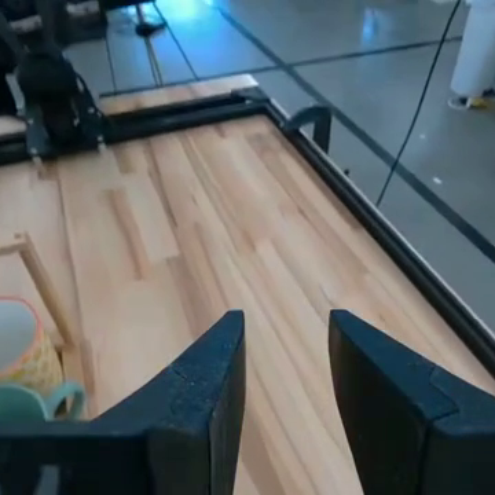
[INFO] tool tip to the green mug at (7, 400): 322 mm
